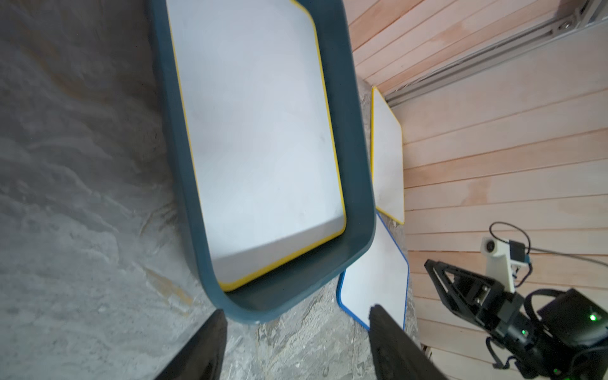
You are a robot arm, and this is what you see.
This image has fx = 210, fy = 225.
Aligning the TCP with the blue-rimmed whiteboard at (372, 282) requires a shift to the right.
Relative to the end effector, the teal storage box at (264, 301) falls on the left.
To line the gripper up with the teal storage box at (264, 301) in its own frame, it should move 25 mm left and 52 mm down.
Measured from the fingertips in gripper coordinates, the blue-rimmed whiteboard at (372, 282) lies 145 mm right, 246 mm down and 237 mm forward.
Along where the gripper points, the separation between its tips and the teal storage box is 47 mm.
